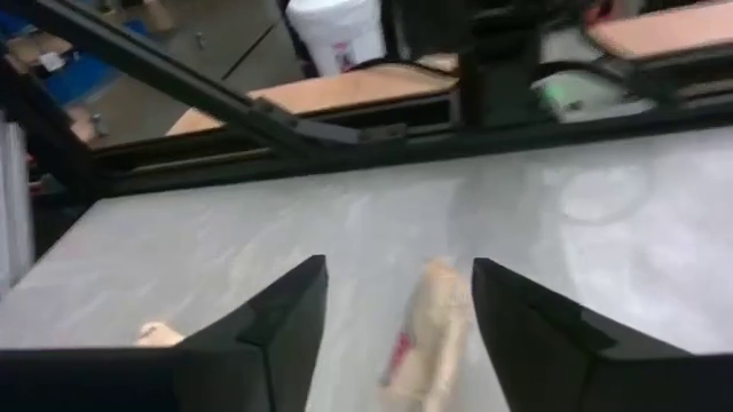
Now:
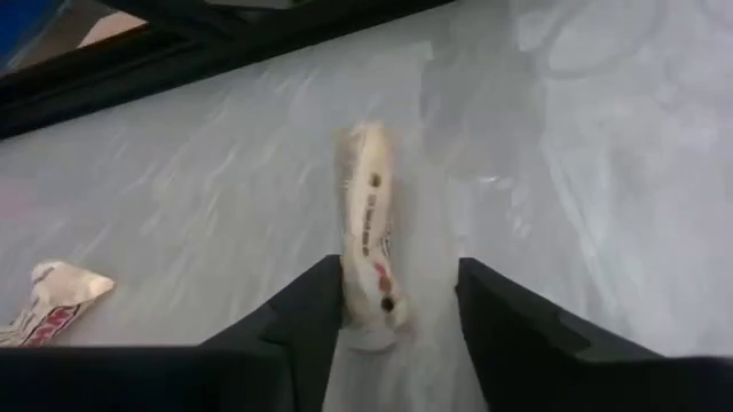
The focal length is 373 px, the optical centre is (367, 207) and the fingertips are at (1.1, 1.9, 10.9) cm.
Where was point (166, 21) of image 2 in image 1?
[244, 128]
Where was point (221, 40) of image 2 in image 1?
[296, 156]
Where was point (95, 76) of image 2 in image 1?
[186, 161]
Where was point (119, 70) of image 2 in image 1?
[207, 161]
